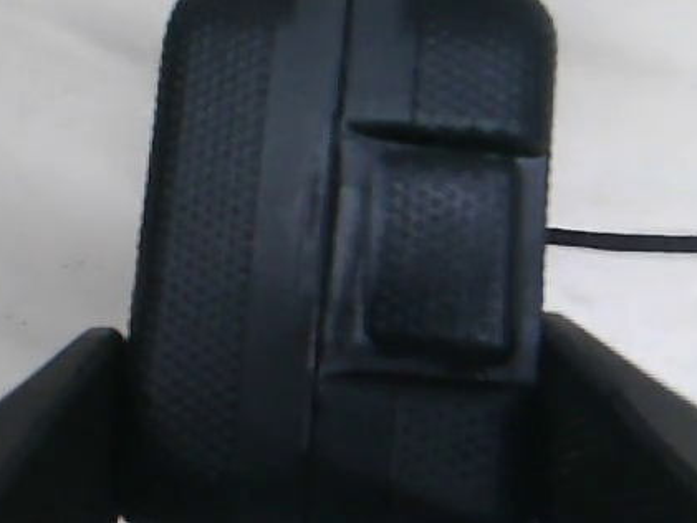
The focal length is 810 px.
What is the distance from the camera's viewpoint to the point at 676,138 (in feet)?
1.07

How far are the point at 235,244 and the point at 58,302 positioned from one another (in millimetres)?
245

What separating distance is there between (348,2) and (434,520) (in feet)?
0.22

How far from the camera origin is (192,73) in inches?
4.23

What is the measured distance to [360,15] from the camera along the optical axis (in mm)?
106

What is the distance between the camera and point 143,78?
33.1cm

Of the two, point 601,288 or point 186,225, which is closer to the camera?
point 186,225

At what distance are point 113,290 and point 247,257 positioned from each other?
0.24 meters

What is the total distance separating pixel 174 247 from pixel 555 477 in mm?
58

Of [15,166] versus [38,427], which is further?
[15,166]

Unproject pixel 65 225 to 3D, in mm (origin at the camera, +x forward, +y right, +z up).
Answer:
(329, -116, 14)

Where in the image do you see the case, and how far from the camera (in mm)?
(343,257), 105 mm

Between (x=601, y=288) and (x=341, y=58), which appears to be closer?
(x=341, y=58)

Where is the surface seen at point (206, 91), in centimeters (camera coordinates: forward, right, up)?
(10.7, -1.9, 2.3)

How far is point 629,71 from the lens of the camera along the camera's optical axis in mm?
328

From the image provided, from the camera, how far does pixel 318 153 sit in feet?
0.34

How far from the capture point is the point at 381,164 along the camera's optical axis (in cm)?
10.6

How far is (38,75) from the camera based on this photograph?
1.089ft
